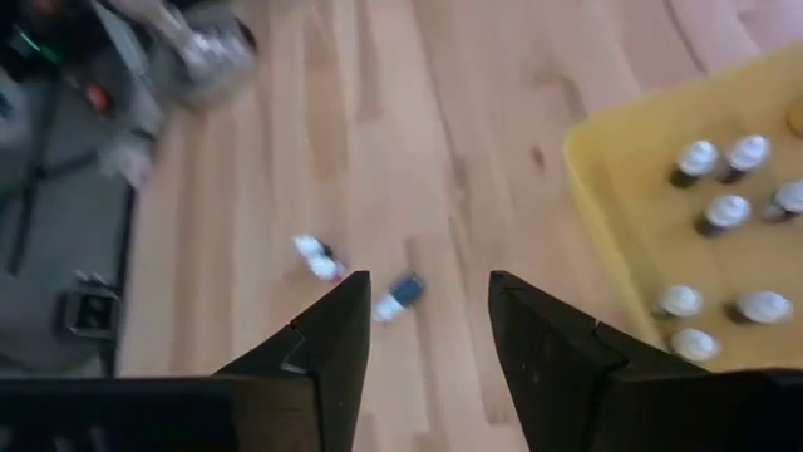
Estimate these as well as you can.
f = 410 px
**Question:** How far ahead, along the approach direction, is the yellow tray seen at 625,145 from the gripper fingers?
A: 21.2 centimetres
B: 5.2 centimetres
C: 10.5 centimetres
**Answer:** A

**Question:** sideways + vertical offset from gripper axis to the cap seen at 748,155
A: right 21.4 centimetres, up 0.5 centimetres
B: left 21.4 centimetres, up 0.5 centimetres
**Answer:** A

**Question:** What planar move lines the claw up with the yellow tray seen at 625,145, no forward motion?
A: right 16.0 centimetres, up 0.3 centimetres
B: left 16.0 centimetres, up 0.3 centimetres
**Answer:** A

**Question:** Ignoring left-right and up-down, how far ahead of the fingers along the tool axis is the small white-capped bottle seen at 725,214?
A: 14.5 centimetres
B: 25.0 centimetres
C: 8.4 centimetres
D: 4.9 centimetres
**Answer:** A

**Question:** The cap seen at 748,155: how far in front of the fingers, along the direction the hand points?
A: 25.0 centimetres
B: 16.3 centimetres
**Answer:** B

